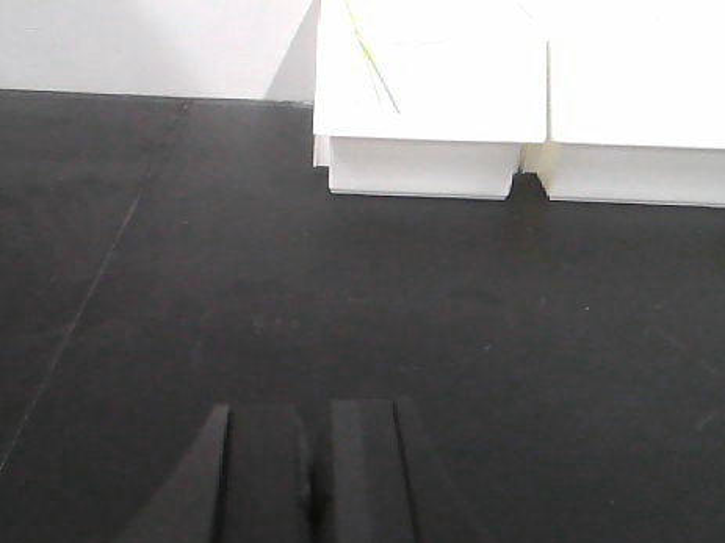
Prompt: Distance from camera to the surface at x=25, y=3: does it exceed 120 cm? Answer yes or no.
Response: No.

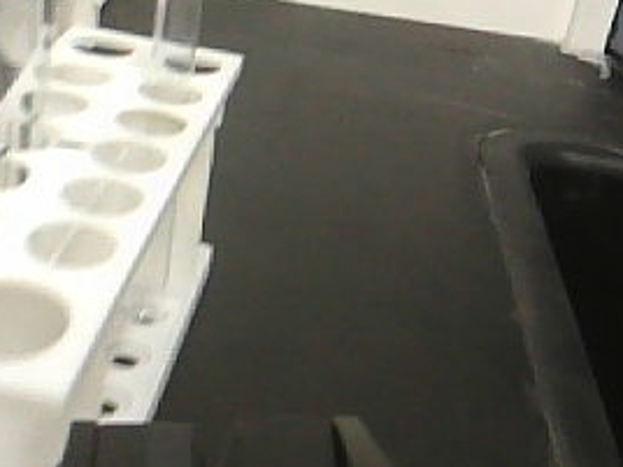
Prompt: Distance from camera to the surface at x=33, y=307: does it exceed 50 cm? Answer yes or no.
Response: No.

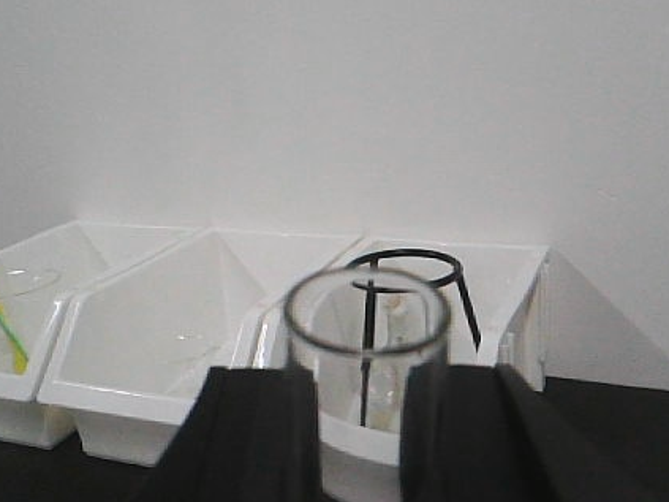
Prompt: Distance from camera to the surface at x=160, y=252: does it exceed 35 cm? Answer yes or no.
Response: Yes.

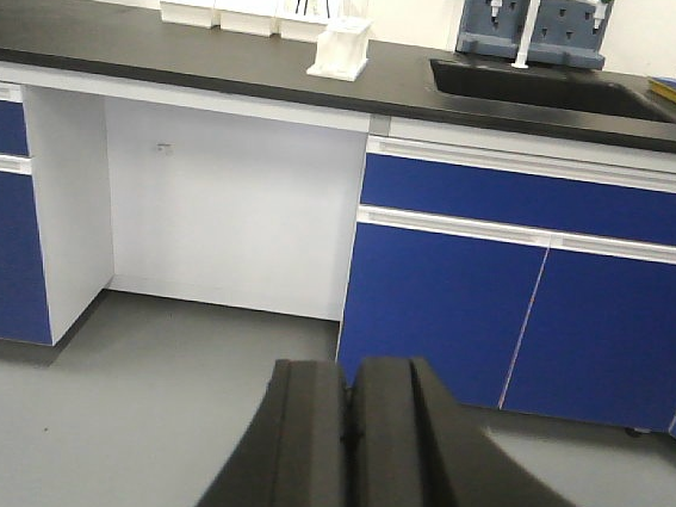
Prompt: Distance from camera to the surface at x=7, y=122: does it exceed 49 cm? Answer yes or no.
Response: Yes.

